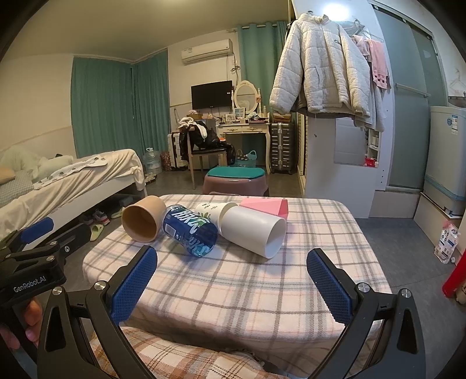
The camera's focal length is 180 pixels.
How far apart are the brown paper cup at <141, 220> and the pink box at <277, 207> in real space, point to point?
0.316 m
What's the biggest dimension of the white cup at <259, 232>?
around 0.118 m
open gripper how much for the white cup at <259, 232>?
About 0.065 m across.
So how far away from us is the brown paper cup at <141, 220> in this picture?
Maybe 0.396 m.
